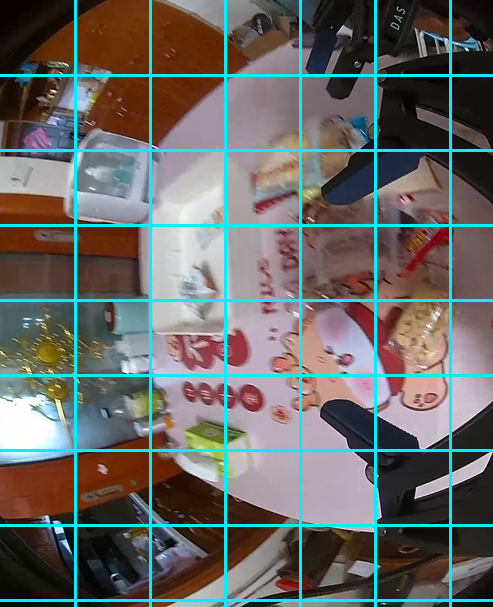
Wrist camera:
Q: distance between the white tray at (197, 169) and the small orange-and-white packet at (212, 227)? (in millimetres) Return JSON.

{"value_mm": 127}

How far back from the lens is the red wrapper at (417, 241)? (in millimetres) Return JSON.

{"value_mm": 208}

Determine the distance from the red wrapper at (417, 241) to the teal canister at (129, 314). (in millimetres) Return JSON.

{"value_mm": 637}

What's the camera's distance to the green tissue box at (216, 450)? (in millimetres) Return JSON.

{"value_mm": 385}

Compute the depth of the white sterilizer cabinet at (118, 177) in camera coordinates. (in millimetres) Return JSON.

{"value_mm": 517}

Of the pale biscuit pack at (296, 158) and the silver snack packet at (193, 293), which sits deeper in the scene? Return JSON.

{"value": "silver snack packet"}

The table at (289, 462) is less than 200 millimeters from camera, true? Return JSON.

{"value": false}

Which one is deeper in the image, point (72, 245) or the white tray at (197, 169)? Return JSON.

{"value": "point (72, 245)"}

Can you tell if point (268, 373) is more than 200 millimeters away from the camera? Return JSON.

{"value": true}

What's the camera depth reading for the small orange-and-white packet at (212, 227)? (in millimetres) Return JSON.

{"value_mm": 467}

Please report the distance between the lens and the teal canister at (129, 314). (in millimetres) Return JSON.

{"value_mm": 561}

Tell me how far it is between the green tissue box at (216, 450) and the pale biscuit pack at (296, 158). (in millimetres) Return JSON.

{"value_mm": 523}

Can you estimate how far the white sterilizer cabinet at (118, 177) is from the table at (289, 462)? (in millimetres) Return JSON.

{"value_mm": 826}

